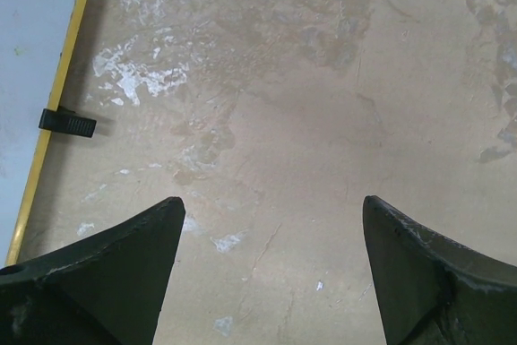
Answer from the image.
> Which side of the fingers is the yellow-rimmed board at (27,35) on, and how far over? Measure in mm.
154 millimetres to the left
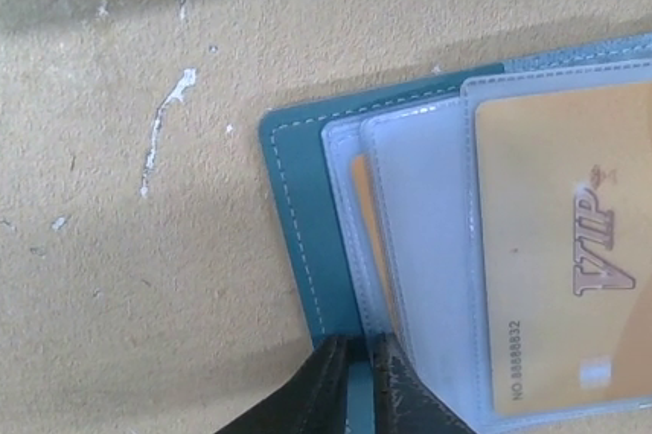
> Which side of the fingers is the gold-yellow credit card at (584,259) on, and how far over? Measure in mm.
55 millimetres to the right
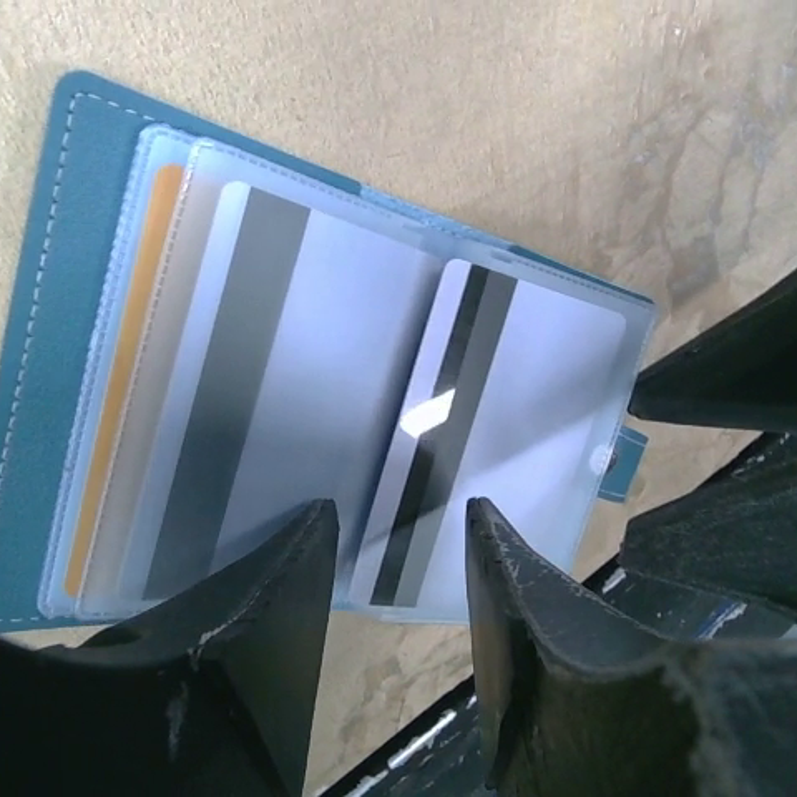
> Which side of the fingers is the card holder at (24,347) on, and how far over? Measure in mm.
65 millimetres to the left
